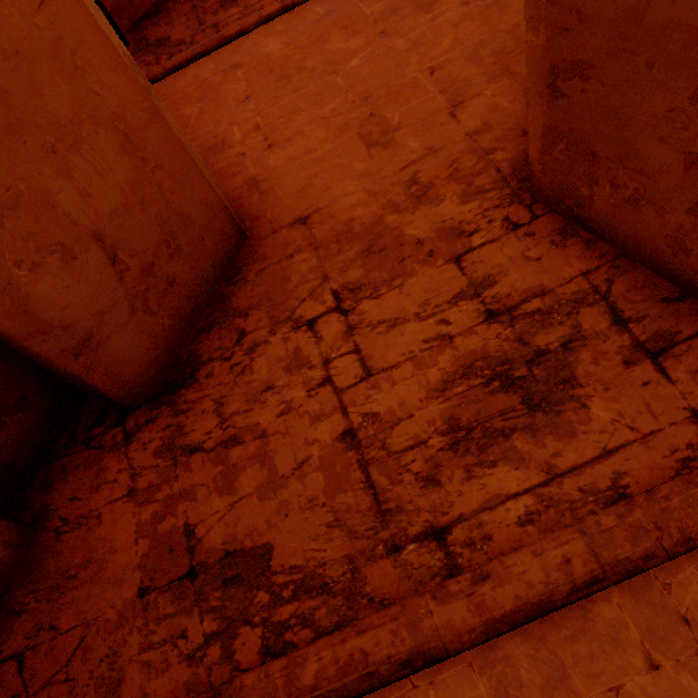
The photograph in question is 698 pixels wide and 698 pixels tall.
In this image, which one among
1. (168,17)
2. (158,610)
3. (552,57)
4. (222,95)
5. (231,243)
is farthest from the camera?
(168,17)

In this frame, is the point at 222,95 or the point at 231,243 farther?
the point at 222,95

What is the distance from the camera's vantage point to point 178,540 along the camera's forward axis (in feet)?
11.1

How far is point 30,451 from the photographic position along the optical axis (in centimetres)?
403

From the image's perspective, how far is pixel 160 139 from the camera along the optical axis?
12.5ft

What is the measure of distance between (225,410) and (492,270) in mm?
2167

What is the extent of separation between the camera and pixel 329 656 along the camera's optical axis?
105 inches

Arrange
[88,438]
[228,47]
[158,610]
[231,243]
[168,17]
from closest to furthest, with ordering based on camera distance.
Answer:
[158,610], [88,438], [231,243], [228,47], [168,17]

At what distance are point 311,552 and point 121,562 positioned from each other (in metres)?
1.36

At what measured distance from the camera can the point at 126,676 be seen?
119 inches

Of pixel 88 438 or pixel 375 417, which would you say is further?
pixel 88 438

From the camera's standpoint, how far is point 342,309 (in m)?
3.96

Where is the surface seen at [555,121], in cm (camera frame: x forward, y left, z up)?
(320, -126, 136)

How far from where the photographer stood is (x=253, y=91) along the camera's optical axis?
235 inches

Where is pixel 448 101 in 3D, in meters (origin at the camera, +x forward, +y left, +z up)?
(4.82, -0.91, 2.19)

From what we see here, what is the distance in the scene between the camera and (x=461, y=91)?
4.83 metres

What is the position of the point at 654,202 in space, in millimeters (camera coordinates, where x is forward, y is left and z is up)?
(2912, -1731, 815)

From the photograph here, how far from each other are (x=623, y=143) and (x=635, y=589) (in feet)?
7.69

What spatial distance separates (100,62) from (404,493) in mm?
3154

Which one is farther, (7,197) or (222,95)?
(222,95)

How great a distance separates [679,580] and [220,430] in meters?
2.93

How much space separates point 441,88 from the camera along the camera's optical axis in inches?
195

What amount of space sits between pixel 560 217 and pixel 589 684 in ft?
9.66
